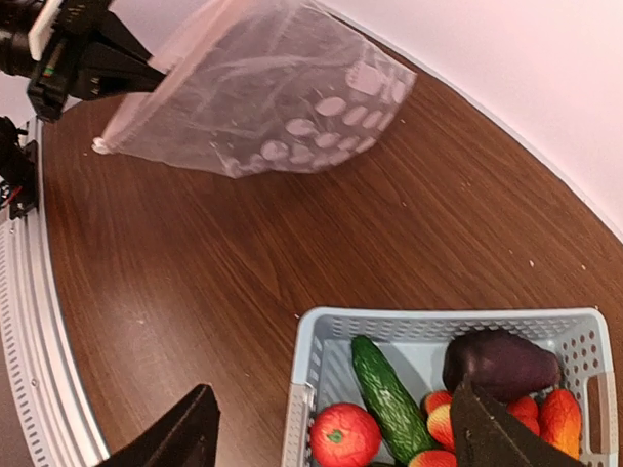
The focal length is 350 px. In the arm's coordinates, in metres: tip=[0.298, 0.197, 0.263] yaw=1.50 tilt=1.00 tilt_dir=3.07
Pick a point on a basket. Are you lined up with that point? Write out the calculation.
Basket: pixel (304, 385)
Going straight down, the gripper lands at: (336, 416)
Error right in the picture ≈ -0.024 m
Error up in the picture ≈ 0.023 m
Picture right, in the arm's axes = (cos(yaw), sin(yaw)) = (cos(1.50), sin(1.50)) = (0.071, 0.997)
Picture up, in the arm's axes = (-sin(yaw), cos(yaw)) = (-0.997, 0.071)
Move = error right × picture right + error up × picture up = -0.024 × (0.071, 0.997) + 0.023 × (-0.997, 0.071) = (-0.025, -0.022) m
Goal = tip + move = (0.298, 0.197) + (-0.025, -0.022) = (0.273, 0.175) m
Length of the move = √((-0.025)² + (-0.022)²) = 0.033 m
Lined up (within 0.02 m)? 0.033 ≥ 0.02, so no
